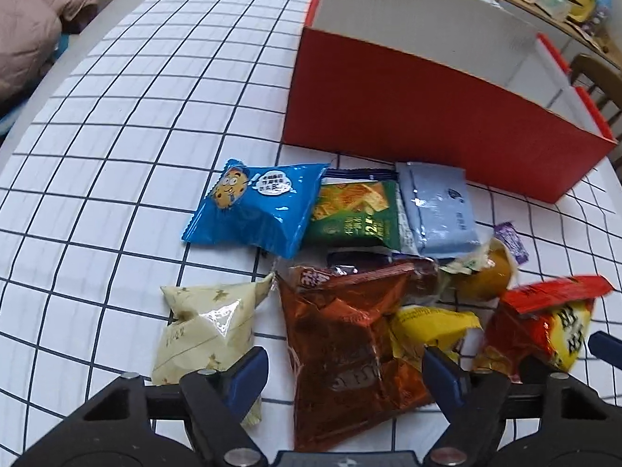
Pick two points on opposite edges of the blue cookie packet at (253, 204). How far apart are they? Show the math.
Real span ≈ 4.9 cm
Edge pixels: (247, 246), (260, 167)
Span in pixels = √((260 − 247)² + (246 − 167)²) = 80 px
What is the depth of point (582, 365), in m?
0.253
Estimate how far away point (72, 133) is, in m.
0.224
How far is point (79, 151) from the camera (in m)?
0.219
